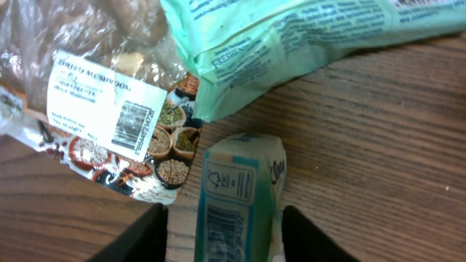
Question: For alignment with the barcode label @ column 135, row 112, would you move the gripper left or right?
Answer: left

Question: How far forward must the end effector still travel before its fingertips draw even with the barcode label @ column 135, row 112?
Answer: ~1.4 inches

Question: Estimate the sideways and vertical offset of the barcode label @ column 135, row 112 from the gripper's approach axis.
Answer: left 1.8 inches and up 1.2 inches

